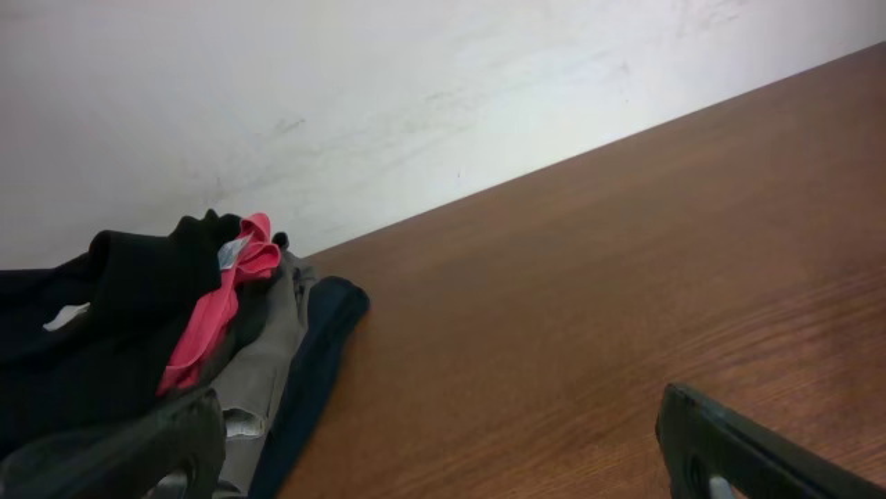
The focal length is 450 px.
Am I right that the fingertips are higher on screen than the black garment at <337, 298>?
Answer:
no
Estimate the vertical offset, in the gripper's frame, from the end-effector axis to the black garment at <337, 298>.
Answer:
down by 6.3 in
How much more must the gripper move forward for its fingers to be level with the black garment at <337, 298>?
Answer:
about 11.7 in
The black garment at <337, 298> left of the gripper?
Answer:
yes
